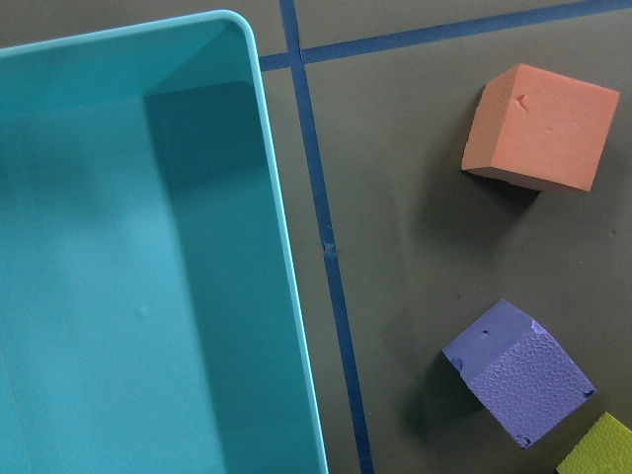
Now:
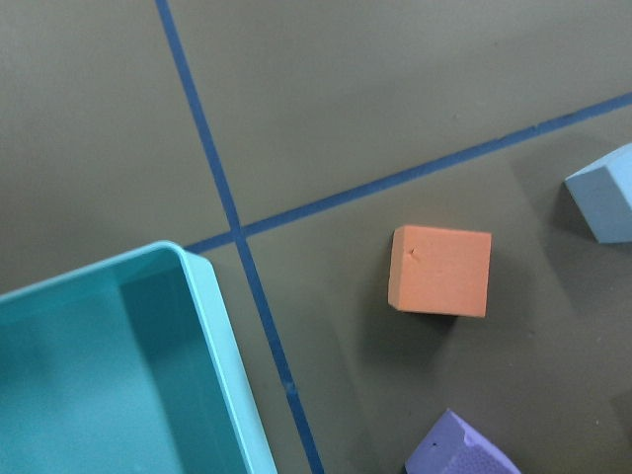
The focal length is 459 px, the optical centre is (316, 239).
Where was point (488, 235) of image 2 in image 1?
[616, 93]
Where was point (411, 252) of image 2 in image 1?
[520, 98]
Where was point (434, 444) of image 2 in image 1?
[485, 332]
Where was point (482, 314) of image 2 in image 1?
[587, 188]
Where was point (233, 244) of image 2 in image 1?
[288, 69]
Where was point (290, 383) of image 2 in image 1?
[331, 245]
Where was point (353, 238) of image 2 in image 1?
[433, 86]
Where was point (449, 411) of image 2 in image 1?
[504, 301]
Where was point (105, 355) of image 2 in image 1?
[118, 179]
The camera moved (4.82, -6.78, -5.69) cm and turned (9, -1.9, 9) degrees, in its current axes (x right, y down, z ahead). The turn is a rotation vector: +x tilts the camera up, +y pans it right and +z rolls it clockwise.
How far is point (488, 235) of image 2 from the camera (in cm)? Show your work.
In image 1: (616, 93)
Lens distortion: small
Without the rotation = (616, 93) rotated by (-9, 1.9, -9) degrees = (604, 122)
Parallax in x = 604 - 488 = 116 px
Pixels from centre = 604 - 316 = 288 px
Depth = (focal length · move right - pixels from centre · move ahead) / parallax = (459 · 4.82 - 288 · (-5.69)) / 116 = (2212.38 - (-1638.72)) / 116 = 3851.1 / 116 = 33.2 cm
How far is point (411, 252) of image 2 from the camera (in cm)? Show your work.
In image 1: (520, 98)
Lens distortion: small
Without the rotation = (520, 98) rotated by (-9, 1.9, -9) degrees = (511, 142)
Parallax in y = 142 - 252 = -110 px
Pixels from centre = 142 - 239 = -97 px
Depth = (focal length · move down - pixels from centre · move ahead) / parallax = (459 · (-6.78) - (-97) · (-5.69)) / (-110) = (-3112.02 - 551.93) / (-110) = -3663.95 / (-110) = 33.3 cm
